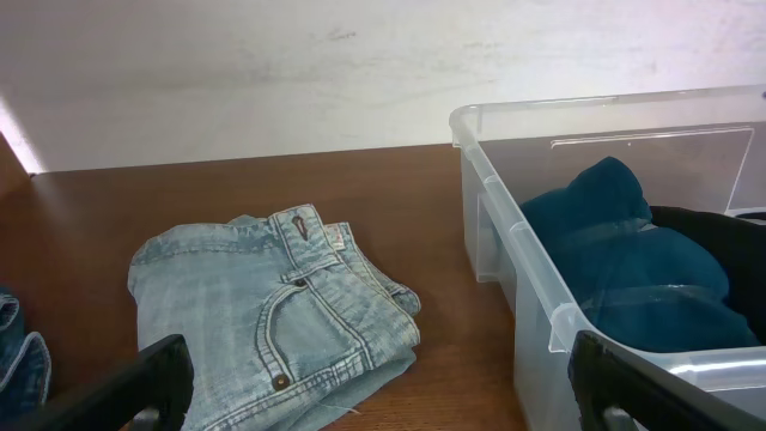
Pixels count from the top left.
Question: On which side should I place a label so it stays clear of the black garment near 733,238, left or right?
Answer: Left

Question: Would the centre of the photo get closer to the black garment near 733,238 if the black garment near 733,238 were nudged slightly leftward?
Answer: Yes

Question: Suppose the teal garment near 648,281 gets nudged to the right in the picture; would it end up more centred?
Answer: No

